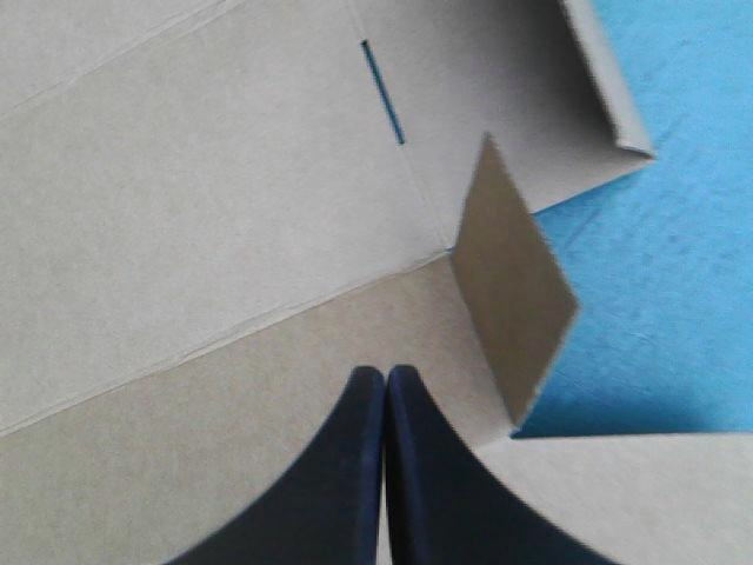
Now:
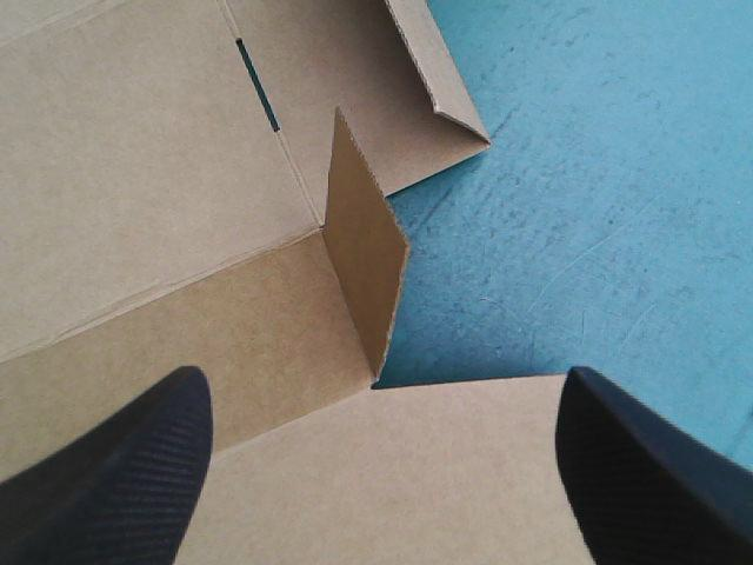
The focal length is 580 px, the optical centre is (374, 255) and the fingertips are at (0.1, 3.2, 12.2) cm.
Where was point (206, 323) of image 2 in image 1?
[328, 351]
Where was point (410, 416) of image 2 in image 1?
[553, 468]
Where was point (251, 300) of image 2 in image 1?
[374, 329]
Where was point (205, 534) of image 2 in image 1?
out of view
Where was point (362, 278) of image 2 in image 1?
[505, 320]
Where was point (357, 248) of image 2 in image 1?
[501, 288]
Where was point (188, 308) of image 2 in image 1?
[310, 335]
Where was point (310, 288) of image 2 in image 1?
[437, 319]
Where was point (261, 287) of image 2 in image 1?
[384, 316]
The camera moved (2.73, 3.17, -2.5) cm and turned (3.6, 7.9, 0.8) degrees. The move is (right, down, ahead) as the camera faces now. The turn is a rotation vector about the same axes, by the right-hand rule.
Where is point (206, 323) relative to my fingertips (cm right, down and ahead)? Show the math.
In image 1: (328, 351)
Lens distortion: small
With the camera's turn undone = (328, 351) rotated by (-3.6, -7.9, -0.8) degrees = (247, 393)
Parallax in y = 393 - 323 = 70 px
Pixels from centre = 393 - 255 = 138 px
Depth = (focal length × move down - pixels from centre × move ahead) / parallax = (580 × 3.17 - 138 × (-2.5)) / 70 = (1838.6 - (-345)) / 70 = 2183.6 / 70 = 31.2 cm
Right of the camera = (x - centre x) × depth / focal length = (206 - 374) × 31.2 / 580 = -9.0 cm
Down from the camera = (y - centre y) × depth / focal length = (323 - 255) × 31.2 / 580 = 3.7 cm
Offset = (right, down, depth) - fingertips = (-9.0, 3.7, 31.2) - (0.1, 3.2, 12.2) = (-9.1, 0.5, 19.0) cm
Between the fingers? no
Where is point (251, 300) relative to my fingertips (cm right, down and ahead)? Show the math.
In image 1: (374, 329)
Lens distortion: small
With the camera's turn undone = (374, 329) rotated by (-3.6, -7.9, -0.8) degrees = (294, 368)
Parallax in y = 368 - 300 = 68 px
Pixels from centre = 368 - 255 = 113 px
Depth = (focal length × move down - pixels from centre × move ahead) / parallax = (580 × 3.17 - 113 × (-2.5)) / 68 = (1838.6 - (-282.5)) / 68 = 2121.1 / 68 = 31.2 cm
Right of the camera = (x - centre x) × depth / focal length = (251 - 374) × 31.2 / 580 = -6.6 cm
Down from the camera = (y - centre y) × depth / focal length = (300 - 255) × 31.2 / 580 = 2.4 cm
Offset = (right, down, depth) - fingertips = (-6.6, 2.4, 31.2) - (0.1, 3.2, 12.2) = (-6.7, -0.8, 19.0) cm
Between the fingers? no
